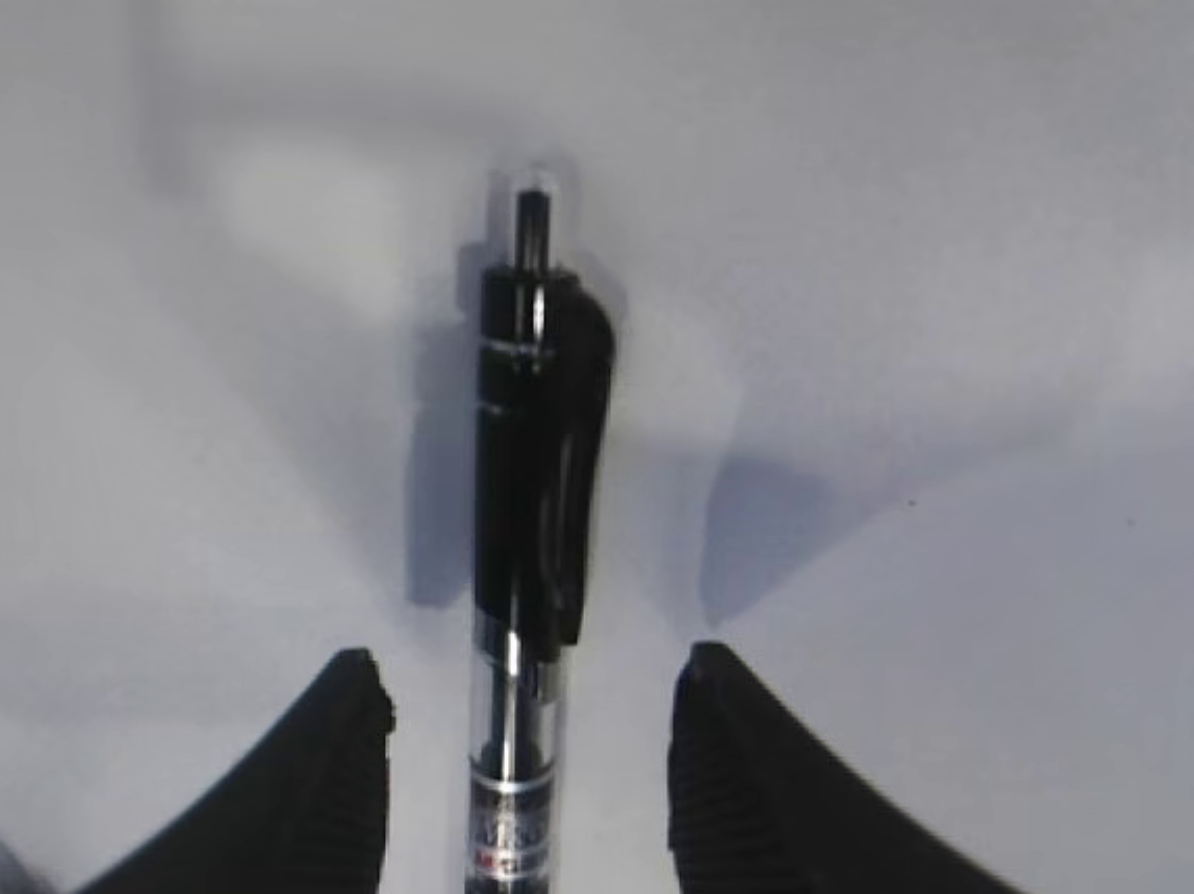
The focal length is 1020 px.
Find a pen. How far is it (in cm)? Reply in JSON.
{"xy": [532, 480], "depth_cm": 12.2}
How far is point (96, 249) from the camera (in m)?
0.13
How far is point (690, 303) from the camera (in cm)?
12.3
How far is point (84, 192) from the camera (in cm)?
12.3
